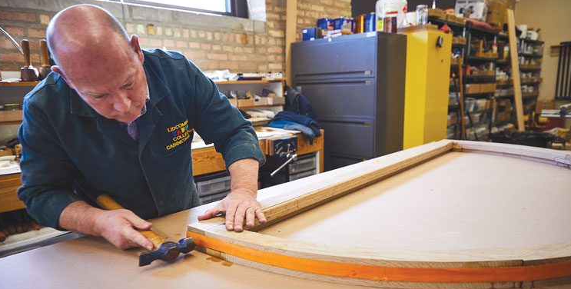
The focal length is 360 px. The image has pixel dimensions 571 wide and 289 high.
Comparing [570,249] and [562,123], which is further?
[562,123]

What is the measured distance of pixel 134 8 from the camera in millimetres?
3060

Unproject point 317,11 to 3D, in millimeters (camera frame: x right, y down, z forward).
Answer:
(402, -1663, 4538)

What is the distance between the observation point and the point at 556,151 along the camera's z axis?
1819mm

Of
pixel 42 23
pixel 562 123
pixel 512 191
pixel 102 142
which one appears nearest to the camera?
pixel 102 142

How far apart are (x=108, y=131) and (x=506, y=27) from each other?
780cm

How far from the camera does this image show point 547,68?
9.11 m

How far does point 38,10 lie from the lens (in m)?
2.62

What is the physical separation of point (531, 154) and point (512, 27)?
20.1ft

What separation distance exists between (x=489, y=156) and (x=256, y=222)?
158 cm

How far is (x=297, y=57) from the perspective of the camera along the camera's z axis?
4.19 meters

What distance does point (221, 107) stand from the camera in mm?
1315

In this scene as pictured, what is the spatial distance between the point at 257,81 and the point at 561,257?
2.97 m

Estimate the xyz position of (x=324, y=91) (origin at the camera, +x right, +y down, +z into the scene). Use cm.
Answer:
(43, -58, 402)

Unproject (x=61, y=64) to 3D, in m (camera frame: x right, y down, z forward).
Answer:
(-0.55, -0.19, 0.88)

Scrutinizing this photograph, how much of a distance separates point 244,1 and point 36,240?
3063 millimetres

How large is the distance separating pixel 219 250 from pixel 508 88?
7.92 m

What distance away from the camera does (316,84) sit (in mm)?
4081

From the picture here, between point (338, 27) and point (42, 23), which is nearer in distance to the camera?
point (42, 23)

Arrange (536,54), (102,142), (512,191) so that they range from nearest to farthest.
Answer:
(102,142)
(512,191)
(536,54)

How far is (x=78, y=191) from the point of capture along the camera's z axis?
1.27 metres

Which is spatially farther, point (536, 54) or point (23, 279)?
point (536, 54)

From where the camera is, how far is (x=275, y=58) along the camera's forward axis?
13.7 feet
